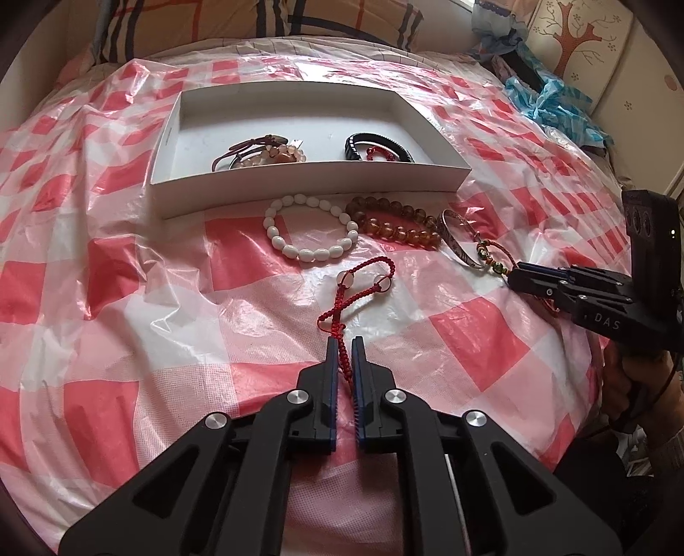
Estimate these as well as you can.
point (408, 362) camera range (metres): 0.127
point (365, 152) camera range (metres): 0.254
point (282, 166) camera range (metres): 0.168
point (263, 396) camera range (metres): 0.092
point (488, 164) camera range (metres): 0.287
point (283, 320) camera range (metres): 0.136
